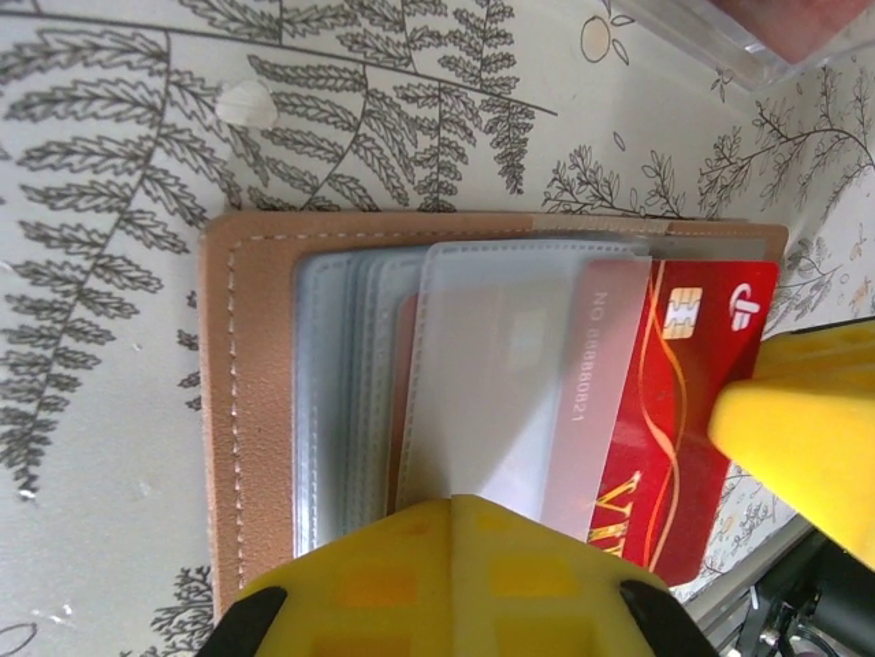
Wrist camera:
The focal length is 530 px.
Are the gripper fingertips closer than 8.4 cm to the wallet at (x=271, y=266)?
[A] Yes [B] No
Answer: [A]
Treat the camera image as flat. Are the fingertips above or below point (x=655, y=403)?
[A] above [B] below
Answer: [B]
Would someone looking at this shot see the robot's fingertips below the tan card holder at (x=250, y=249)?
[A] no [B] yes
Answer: [B]
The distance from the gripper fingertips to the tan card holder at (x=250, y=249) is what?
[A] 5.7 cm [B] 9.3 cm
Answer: [A]
